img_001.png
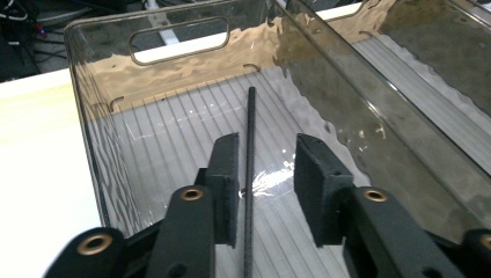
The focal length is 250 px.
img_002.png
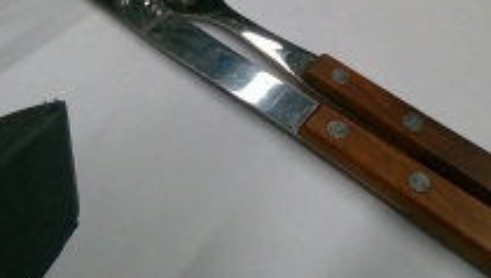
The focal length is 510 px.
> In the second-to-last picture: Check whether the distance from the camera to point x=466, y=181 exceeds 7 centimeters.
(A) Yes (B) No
A
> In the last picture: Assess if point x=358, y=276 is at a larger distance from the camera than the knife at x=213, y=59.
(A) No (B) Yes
A
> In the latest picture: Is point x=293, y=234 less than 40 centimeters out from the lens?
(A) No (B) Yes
B
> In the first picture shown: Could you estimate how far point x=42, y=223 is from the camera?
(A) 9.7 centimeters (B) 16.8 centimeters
B
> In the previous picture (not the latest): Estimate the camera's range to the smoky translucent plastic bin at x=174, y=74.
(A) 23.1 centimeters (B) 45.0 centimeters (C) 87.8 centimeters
A
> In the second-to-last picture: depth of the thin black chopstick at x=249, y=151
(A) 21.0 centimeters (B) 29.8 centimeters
A
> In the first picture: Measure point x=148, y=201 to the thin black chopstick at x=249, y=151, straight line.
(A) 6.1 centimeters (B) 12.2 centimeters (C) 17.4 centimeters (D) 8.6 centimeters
D
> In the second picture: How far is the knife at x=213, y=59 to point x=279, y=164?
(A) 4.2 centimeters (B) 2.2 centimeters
A
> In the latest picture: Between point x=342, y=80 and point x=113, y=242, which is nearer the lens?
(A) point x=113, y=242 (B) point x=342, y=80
A
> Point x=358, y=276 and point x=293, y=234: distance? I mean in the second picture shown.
2.0 centimeters
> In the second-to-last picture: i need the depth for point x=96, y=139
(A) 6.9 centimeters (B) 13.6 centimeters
B
